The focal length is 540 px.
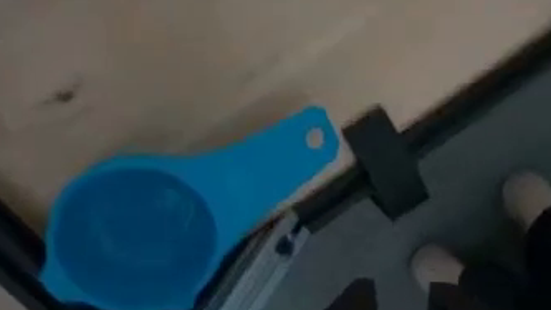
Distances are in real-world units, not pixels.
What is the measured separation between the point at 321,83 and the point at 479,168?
1.052 metres

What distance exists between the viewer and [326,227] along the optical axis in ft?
0.980

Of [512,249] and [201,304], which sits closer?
[201,304]

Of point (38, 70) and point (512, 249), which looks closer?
point (38, 70)

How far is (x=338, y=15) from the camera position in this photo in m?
0.273

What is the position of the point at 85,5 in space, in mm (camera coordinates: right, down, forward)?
(-82, -64, 257)

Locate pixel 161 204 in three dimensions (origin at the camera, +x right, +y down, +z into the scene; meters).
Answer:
(-0.055, 0.025, 0.276)

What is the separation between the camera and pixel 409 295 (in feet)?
4.216

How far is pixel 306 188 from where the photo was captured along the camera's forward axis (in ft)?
0.956

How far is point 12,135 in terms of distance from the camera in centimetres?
26.5

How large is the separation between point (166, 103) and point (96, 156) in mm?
42

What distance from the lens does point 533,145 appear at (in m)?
1.227

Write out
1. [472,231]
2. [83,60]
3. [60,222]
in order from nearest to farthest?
[60,222] → [83,60] → [472,231]

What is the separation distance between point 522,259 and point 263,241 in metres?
1.212

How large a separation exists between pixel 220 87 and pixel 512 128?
43.42 inches

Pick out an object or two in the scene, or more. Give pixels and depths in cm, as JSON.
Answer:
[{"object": "light blue cup", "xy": [129, 234], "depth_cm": 27.7}]

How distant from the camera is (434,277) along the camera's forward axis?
1.190 metres

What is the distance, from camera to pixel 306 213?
11.57 inches
